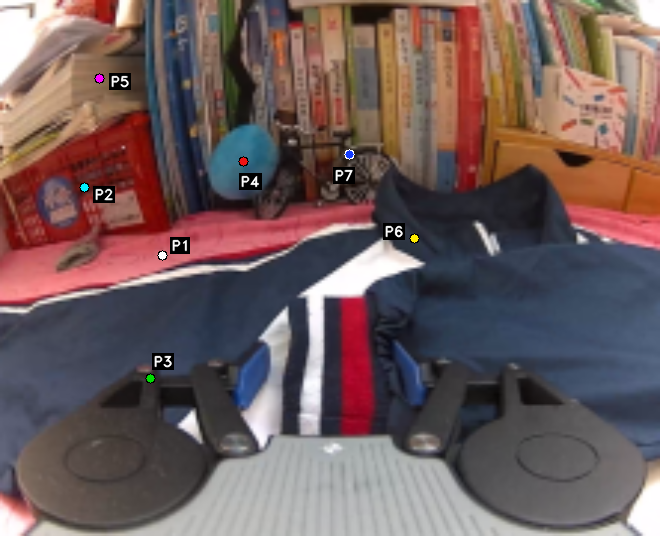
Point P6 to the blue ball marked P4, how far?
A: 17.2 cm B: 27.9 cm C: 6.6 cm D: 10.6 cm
A: 17.2 cm
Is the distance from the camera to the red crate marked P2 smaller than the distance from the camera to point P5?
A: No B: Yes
A: No
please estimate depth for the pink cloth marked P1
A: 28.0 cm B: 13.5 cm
A: 28.0 cm
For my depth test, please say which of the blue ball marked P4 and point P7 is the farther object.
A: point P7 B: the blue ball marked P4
A: point P7
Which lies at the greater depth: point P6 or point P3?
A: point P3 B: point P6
B: point P6
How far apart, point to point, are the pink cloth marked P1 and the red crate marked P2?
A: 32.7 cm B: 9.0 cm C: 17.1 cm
C: 17.1 cm
